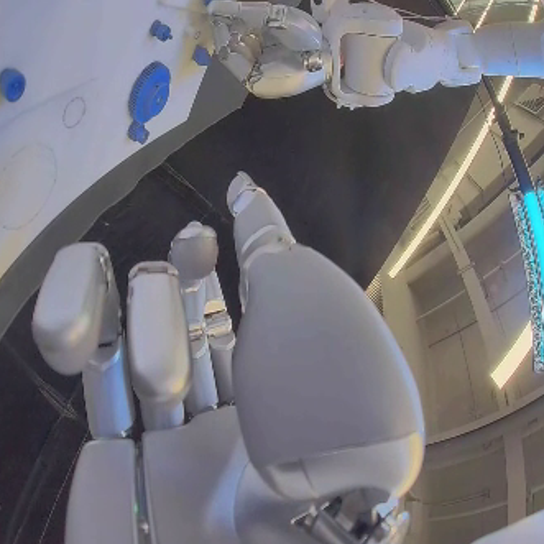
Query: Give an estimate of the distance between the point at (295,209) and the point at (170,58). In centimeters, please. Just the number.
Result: 95.2
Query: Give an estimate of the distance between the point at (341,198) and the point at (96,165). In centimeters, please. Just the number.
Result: 110.9
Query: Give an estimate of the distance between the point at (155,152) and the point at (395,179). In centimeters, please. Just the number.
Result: 119.3
